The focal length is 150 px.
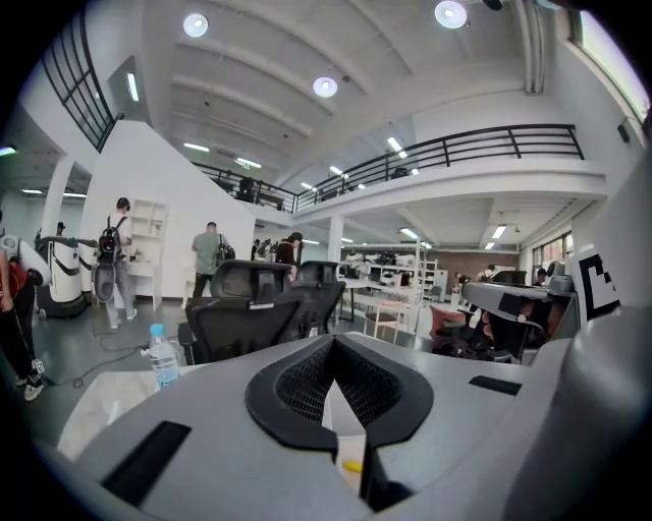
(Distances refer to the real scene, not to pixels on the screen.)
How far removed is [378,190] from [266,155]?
16.405 ft

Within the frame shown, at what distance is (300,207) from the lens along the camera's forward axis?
213.50 inches

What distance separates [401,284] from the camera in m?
2.84

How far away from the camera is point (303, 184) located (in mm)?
6234

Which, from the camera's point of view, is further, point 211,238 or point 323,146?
point 323,146

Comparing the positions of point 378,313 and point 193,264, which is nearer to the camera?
point 378,313

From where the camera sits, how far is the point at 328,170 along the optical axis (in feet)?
17.82

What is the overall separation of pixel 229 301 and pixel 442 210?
405.0cm

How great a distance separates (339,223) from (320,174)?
3.14 m

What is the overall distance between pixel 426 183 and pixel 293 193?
4365mm

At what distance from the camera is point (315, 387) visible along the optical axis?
0.08 m

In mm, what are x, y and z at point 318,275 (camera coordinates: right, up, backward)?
(-77, -112, -1029)

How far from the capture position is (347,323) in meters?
2.70

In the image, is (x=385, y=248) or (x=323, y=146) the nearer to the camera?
(x=385, y=248)

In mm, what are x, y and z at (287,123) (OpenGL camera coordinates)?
(-1331, 4287, -3860)

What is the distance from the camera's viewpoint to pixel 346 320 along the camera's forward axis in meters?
2.85

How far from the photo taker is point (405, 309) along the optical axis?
2.69 m
